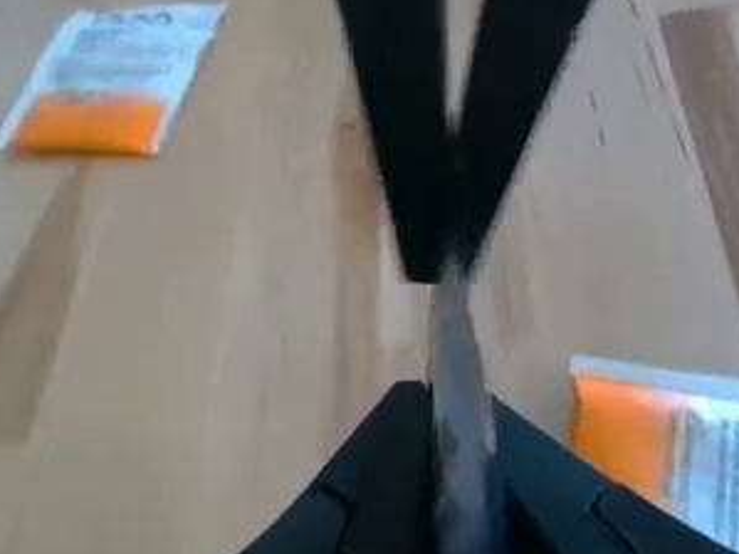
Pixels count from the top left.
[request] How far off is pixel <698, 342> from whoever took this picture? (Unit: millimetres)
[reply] about 183 mm
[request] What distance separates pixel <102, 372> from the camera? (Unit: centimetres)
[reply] about 21.9 cm
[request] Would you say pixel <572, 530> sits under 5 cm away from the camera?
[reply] no
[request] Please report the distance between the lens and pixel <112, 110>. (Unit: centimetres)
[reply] about 28.2 cm
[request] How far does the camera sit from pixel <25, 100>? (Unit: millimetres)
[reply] about 297 mm
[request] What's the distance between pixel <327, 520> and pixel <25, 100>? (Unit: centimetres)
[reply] about 27.4 cm
